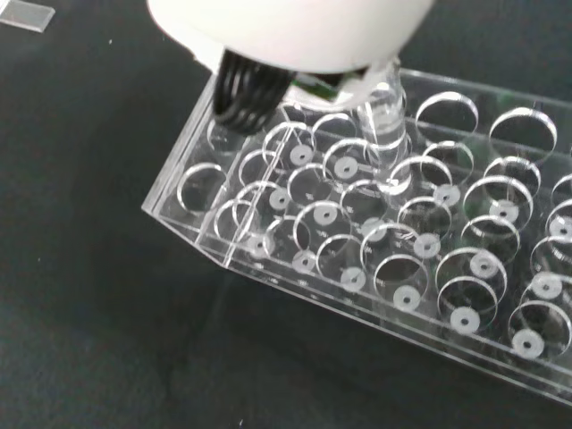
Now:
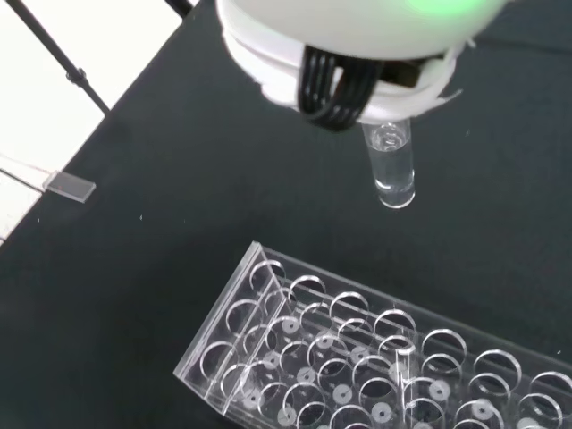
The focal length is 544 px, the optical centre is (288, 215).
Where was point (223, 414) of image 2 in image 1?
[226, 266]
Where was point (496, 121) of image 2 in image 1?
out of view
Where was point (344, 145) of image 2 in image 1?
out of view
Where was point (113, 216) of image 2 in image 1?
[76, 45]
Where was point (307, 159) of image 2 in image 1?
out of view
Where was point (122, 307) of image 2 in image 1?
[96, 150]
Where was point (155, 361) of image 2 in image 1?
[140, 210]
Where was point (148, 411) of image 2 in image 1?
[136, 267]
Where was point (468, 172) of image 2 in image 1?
out of view
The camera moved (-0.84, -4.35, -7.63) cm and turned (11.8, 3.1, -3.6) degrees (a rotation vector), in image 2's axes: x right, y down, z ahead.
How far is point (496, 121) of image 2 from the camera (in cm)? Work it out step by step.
In image 1: out of view, so can't triangulate
Depth: about 39.9 cm
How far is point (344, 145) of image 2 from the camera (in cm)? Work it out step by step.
In image 1: out of view, so can't triangulate
Depth: about 41.5 cm
